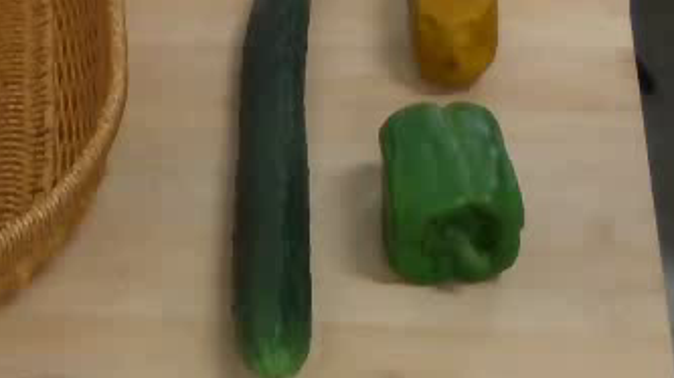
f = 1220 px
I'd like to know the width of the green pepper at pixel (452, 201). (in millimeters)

Approximately 62 millimeters.

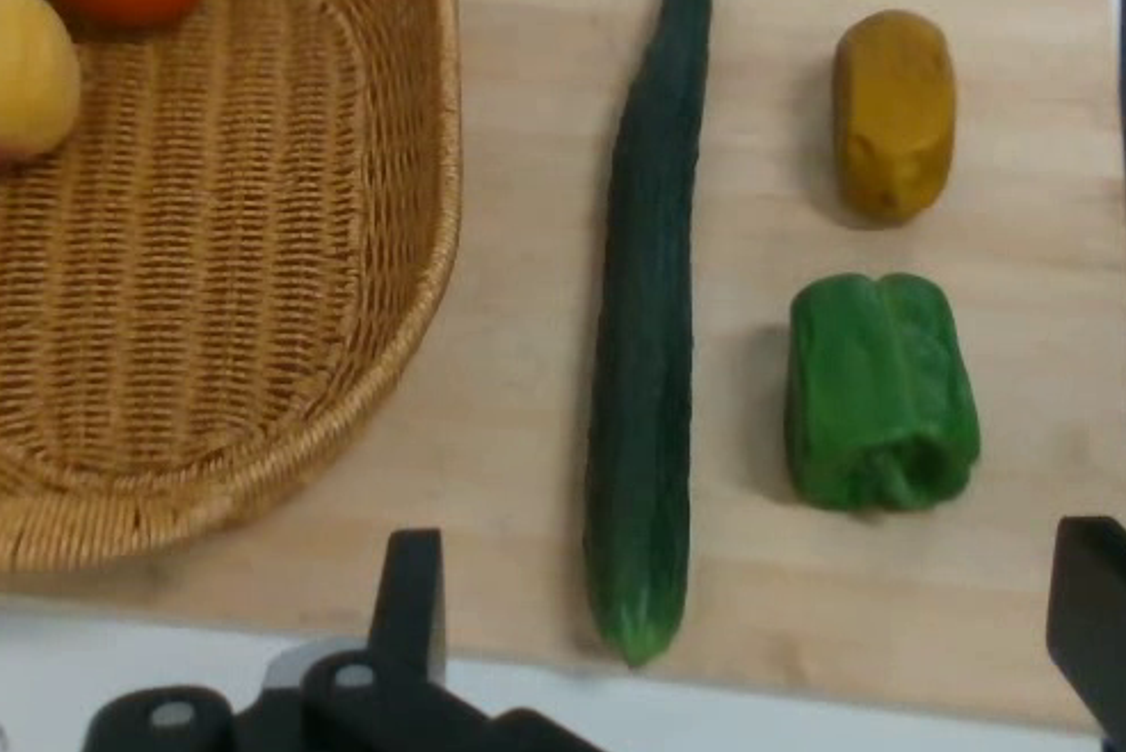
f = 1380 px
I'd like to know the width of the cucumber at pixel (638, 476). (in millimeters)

Approximately 35 millimeters.

